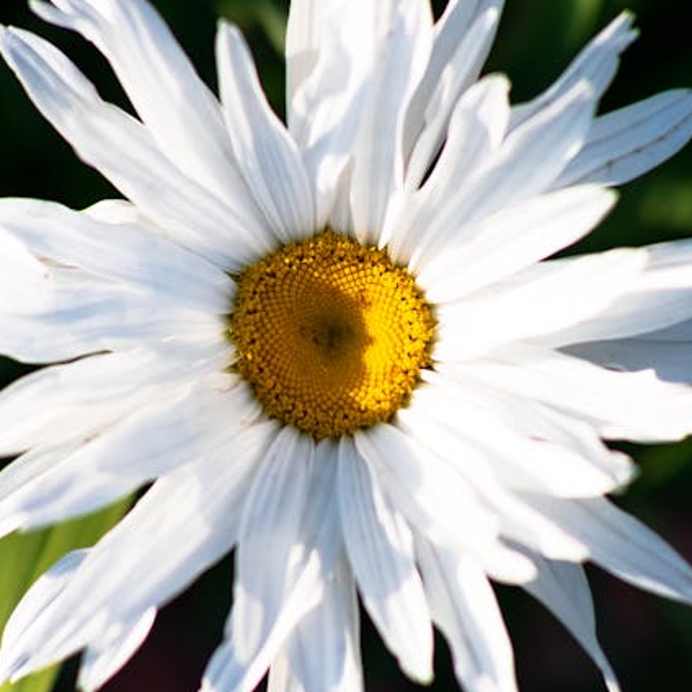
Camera distance of the flower disc florets near (332,333)? Use mm. Number only.
Answer:
262
I want to know how far the white daisy flower near (337,341) is from the flower disc florets near (332,333). Use mm. Number only.
Answer:
1
How far is it from point (407,276) over to the white petal near (616,395)? Use mm. Number only.
Answer:
30
What's the range from the camera to the white petal near (616,395)? Use mm. Number only.
Answer:
243
Tell me the distance between point (333,106) and point (309,593). Use mm. Number only.
Answer:
50
